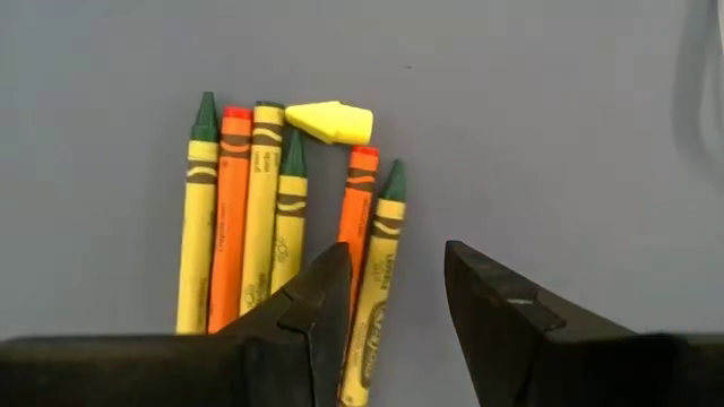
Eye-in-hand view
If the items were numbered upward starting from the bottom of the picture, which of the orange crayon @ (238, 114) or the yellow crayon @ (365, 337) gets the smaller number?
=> The yellow crayon
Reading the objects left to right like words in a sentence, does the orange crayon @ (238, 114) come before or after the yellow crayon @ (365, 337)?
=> Before
